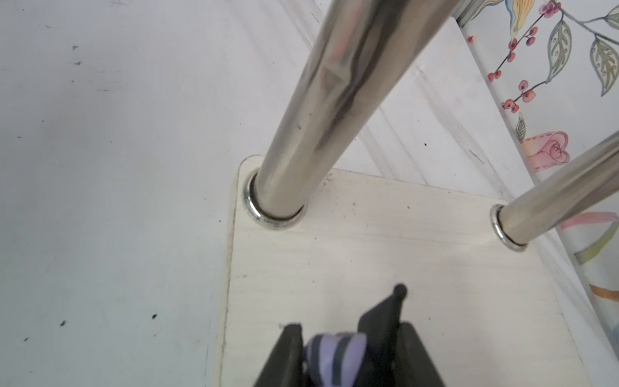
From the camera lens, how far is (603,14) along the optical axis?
1.119ft

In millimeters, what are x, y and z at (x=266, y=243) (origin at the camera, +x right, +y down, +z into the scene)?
(-17, 19, 151)

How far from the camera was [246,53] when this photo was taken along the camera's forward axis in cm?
29.0

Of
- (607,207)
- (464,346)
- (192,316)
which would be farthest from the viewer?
(607,207)

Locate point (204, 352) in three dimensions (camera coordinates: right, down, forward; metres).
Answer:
(-0.051, 0.074, 0.187)

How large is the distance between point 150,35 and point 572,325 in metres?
0.422

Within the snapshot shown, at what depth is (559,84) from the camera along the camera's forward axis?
38.8 cm

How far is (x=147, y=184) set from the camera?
21.2 centimetres

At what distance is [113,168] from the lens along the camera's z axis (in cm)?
20.9

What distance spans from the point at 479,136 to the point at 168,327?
0.348m

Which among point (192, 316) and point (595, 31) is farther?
point (595, 31)

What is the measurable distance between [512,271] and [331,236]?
0.121m

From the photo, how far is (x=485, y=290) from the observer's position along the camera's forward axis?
0.184 m

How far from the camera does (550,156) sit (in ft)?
1.302

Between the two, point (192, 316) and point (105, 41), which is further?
point (105, 41)

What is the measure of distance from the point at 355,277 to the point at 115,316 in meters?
0.117

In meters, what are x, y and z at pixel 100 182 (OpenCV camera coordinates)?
(-0.116, -0.008, 0.203)

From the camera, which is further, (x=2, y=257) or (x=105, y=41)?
(x=105, y=41)

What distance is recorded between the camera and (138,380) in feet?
0.570

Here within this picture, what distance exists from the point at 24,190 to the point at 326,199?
0.506 feet

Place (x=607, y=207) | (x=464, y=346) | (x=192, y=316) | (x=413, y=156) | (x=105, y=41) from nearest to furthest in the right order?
(x=464, y=346) < (x=192, y=316) < (x=105, y=41) < (x=413, y=156) < (x=607, y=207)

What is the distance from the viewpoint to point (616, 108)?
330 millimetres

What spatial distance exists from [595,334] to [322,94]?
0.356 metres
